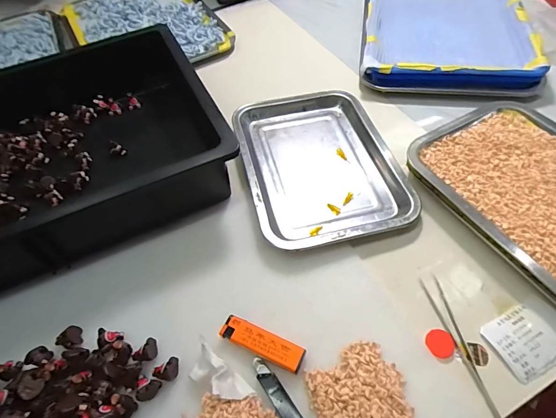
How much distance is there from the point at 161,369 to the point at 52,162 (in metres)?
0.349

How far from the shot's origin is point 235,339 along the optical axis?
34.2cm

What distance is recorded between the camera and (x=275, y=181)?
1.540 feet

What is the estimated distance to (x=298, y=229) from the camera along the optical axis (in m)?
0.411

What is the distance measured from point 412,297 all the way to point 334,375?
0.112 m

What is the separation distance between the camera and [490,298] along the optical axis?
1.185 feet

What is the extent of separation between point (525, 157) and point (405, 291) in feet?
0.741

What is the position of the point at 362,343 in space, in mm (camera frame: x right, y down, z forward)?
(77, 122, 338)

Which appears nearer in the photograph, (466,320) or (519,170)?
(466,320)

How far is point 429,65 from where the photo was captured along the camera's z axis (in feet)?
1.733

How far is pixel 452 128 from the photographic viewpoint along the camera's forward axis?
0.473 m

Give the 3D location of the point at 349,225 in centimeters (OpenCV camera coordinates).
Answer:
(8.1, 1.9, 41.8)

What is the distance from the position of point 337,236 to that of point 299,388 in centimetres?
15.9

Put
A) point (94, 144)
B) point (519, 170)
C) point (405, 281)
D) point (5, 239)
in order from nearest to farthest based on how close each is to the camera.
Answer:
point (5, 239), point (405, 281), point (519, 170), point (94, 144)

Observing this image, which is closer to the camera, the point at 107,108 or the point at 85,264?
the point at 85,264

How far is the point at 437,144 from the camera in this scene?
457 millimetres

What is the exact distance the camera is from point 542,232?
37.2 centimetres

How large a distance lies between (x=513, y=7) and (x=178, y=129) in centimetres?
56.7

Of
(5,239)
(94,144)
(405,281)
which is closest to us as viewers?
(5,239)

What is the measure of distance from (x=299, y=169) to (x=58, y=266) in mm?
300

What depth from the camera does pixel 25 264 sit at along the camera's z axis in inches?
14.56

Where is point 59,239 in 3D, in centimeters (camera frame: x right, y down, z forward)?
(-21.6, 3.0, 36.6)

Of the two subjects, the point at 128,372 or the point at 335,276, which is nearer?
the point at 128,372
